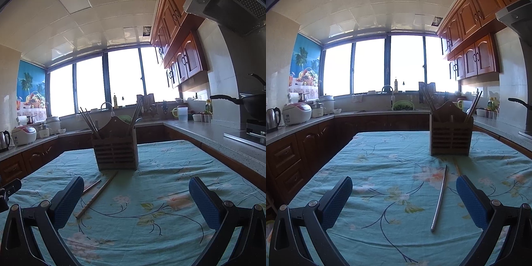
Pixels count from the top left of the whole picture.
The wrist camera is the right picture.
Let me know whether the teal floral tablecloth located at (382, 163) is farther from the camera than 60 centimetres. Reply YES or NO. NO
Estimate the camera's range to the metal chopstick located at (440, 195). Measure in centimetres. 22.4 centimetres
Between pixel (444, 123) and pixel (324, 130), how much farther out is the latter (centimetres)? 96.7 centimetres
